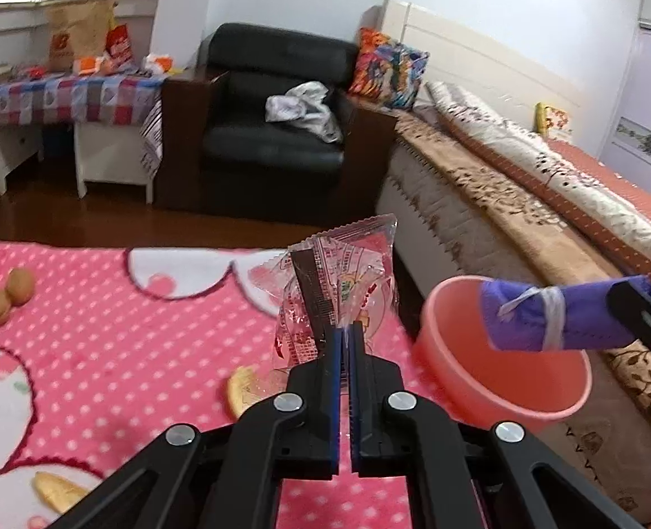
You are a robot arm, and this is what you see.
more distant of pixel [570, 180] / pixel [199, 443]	pixel [570, 180]
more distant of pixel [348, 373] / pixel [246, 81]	pixel [246, 81]
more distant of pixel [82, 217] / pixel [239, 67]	pixel [239, 67]
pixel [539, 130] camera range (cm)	187
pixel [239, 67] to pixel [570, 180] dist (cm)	149
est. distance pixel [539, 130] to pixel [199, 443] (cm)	249
